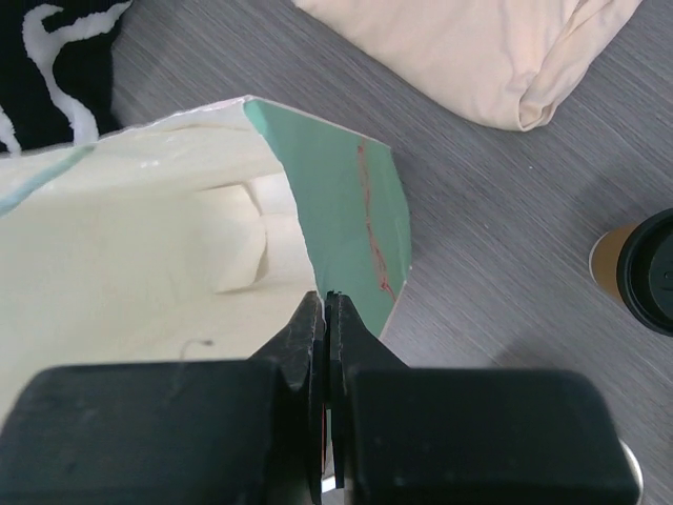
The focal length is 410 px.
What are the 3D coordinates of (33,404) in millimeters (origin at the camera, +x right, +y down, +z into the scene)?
(-24, 12, 33)

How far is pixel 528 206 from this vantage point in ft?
1.204

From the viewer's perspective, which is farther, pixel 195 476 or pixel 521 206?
pixel 521 206

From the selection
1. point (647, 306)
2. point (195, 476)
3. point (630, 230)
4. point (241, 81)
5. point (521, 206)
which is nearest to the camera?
point (195, 476)

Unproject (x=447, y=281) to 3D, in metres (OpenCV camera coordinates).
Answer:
(0.102, 0.027, 0.384)

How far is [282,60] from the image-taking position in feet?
1.309

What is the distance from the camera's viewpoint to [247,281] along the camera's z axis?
366 mm

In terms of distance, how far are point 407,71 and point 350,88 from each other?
0.055m

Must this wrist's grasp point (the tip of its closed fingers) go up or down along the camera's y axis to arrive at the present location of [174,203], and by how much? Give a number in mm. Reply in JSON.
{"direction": "up", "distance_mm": 57}

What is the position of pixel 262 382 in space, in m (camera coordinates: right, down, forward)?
(-0.007, 0.012, 0.036)

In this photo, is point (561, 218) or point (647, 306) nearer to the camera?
point (647, 306)

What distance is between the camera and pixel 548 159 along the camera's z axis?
0.361m

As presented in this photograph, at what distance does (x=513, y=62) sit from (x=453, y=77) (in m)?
0.050

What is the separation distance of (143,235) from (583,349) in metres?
0.386

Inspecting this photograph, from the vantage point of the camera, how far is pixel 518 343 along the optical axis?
376 mm

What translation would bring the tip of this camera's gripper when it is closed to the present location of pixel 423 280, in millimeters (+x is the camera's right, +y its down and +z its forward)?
(83, 9, 239)

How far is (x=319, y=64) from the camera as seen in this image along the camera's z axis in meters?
0.393

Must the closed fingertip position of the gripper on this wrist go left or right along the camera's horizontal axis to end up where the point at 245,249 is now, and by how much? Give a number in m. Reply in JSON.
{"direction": "left", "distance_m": 0.080}

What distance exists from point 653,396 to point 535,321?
4.63 inches

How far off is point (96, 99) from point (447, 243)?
1.258ft

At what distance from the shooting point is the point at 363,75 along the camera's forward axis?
386mm

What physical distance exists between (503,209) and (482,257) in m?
0.047

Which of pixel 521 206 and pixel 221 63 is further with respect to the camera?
pixel 221 63

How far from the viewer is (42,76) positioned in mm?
367

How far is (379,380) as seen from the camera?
34 mm

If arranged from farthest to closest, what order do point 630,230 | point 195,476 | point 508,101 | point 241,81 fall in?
point 241,81 > point 508,101 > point 630,230 > point 195,476

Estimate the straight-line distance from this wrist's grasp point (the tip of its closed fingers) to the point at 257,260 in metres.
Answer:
0.229
